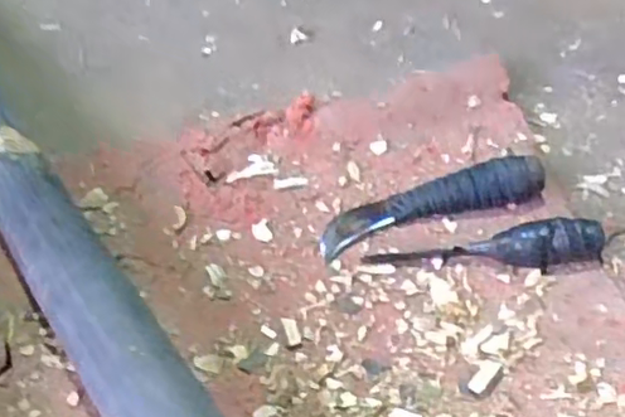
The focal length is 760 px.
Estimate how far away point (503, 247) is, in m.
0.633
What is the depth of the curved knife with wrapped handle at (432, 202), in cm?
68.8
